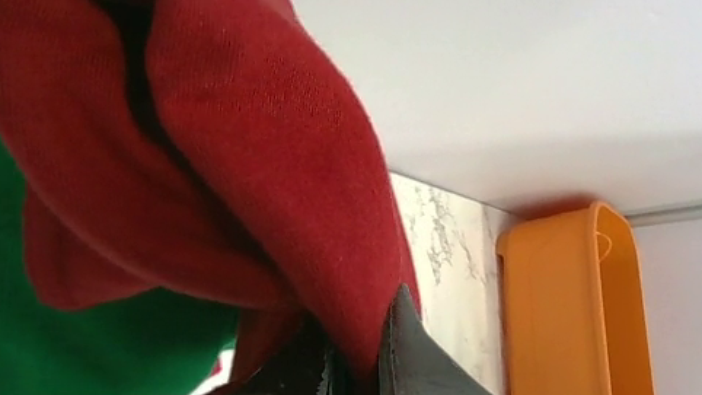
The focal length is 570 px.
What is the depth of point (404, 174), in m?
0.746
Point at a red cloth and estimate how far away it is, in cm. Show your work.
Location: (198, 212)
Edge pixels: (16, 161), (333, 67)
Span in the image = √((333 - 16)² + (161 - 67)²) = 331 px
Real span ≈ 6.3 cm
Depth = focal length · real span / span in the image = 570 · 6.3 / 331 = 10.8 cm
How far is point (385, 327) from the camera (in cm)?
10.5
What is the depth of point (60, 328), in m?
0.186
